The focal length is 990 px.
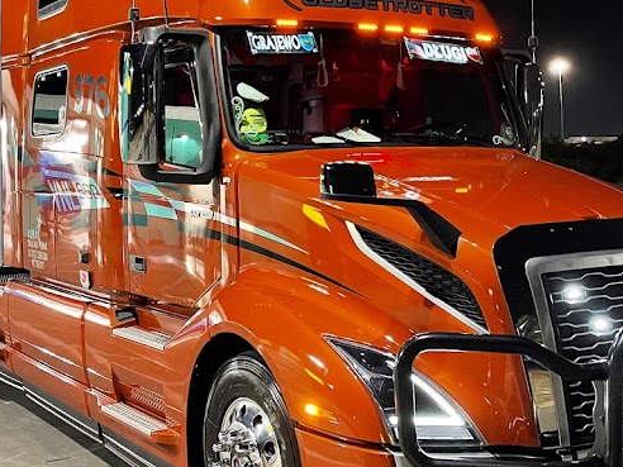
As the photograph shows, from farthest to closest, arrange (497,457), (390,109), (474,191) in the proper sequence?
(390,109)
(474,191)
(497,457)

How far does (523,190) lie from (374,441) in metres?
1.41

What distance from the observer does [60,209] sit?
6.62 m

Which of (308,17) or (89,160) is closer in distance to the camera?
(308,17)

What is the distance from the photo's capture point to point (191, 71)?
497cm

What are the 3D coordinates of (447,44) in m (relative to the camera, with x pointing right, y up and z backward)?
(0.75, 1.04, -5.45)

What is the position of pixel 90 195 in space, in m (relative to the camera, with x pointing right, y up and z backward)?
(-1.37, 0.24, -6.10)

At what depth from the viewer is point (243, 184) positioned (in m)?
4.65

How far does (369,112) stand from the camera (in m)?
5.09

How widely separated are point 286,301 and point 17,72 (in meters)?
4.05

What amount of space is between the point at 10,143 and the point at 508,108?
3.85 m

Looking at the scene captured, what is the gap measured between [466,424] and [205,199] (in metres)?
1.88

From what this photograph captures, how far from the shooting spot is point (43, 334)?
6555mm

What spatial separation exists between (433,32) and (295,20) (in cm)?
88

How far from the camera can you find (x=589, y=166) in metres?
52.3

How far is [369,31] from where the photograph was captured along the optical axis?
203 inches

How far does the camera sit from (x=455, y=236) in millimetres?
3907

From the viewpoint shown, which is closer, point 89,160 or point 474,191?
point 474,191

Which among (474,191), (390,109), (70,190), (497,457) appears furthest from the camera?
(70,190)

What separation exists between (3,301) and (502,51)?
4.08 metres

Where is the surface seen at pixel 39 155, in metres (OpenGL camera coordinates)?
(-1.89, 0.55, -6.84)

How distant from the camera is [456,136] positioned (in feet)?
17.4

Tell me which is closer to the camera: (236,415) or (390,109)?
(236,415)
